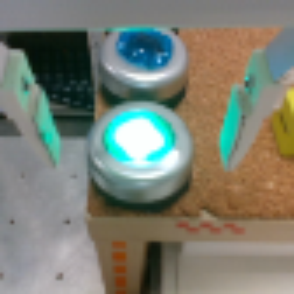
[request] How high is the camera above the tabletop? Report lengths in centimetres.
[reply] 22 centimeters
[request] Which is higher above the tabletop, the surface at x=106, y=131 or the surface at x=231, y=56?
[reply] the surface at x=106, y=131
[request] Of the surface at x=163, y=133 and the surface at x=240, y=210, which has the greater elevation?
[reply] the surface at x=163, y=133
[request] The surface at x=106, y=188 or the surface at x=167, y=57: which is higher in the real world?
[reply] the surface at x=167, y=57
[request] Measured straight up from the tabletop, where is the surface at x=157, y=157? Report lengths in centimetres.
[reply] 4 centimeters
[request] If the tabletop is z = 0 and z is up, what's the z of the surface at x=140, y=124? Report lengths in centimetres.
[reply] 4 centimeters
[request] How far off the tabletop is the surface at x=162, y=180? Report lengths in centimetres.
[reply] 3 centimeters
